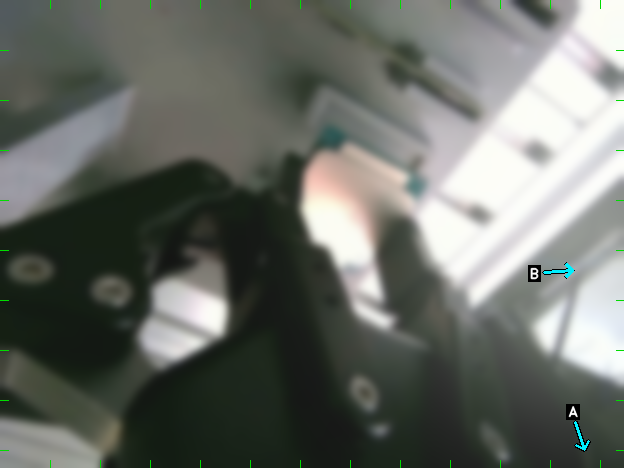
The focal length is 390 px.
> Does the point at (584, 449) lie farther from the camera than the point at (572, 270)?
no
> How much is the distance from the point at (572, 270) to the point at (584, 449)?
~106.0 centimetres
